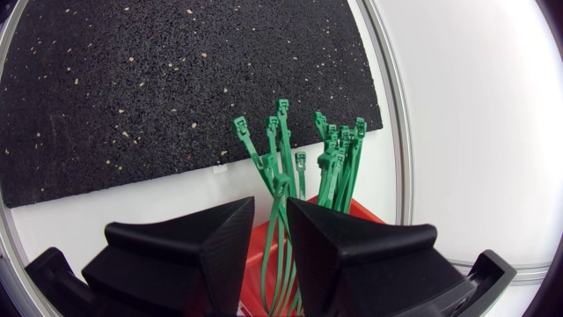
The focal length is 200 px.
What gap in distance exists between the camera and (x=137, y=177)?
0.465 ft

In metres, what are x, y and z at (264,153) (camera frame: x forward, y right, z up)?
(0.209, -0.009, -0.005)

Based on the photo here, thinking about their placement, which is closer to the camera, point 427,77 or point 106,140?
point 106,140

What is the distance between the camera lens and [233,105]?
19.1 centimetres

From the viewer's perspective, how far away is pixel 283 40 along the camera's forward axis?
0.228 meters

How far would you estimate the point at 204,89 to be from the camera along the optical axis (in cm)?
17.6

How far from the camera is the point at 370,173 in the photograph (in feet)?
1.116

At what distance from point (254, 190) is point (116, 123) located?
6.06 inches

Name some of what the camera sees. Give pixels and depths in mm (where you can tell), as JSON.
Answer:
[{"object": "box", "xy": [366, 213], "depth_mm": 173}, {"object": "ties", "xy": [281, 150]}]

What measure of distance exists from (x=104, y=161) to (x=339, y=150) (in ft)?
0.669

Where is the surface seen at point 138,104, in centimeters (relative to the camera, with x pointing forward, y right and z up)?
(14.2, -11.7, 3.8)

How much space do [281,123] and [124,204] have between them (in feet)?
0.510

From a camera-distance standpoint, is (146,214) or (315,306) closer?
(315,306)

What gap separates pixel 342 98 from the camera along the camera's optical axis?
282 millimetres

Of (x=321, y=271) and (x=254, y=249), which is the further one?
(x=254, y=249)

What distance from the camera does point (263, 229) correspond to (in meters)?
0.156

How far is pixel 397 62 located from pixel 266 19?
35.5cm

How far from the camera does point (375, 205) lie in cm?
35.1
